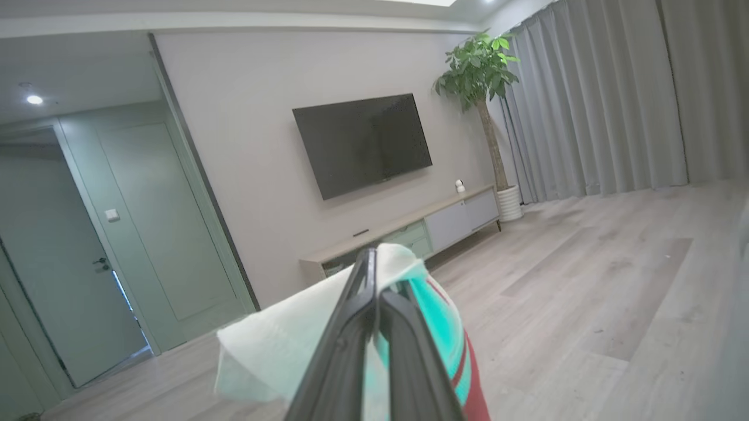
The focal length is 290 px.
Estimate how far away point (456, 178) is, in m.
3.222
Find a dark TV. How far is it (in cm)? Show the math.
Pixel: (363, 143)
Edges: (352, 101), (376, 183)
Size in the image = sqrt((376 - 352)^2 + (183 - 101)^2) = 85 px
Physical size ≈ 73.2 cm
Distance from the camera = focal length * physical size / size in the image = 290 * 73.2 / 85 = 249.7 cm
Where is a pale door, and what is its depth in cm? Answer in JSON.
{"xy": [65, 264], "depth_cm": 235.4}
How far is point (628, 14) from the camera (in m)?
2.436
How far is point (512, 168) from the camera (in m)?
3.708
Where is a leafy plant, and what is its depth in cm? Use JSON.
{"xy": [477, 65], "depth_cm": 286.0}
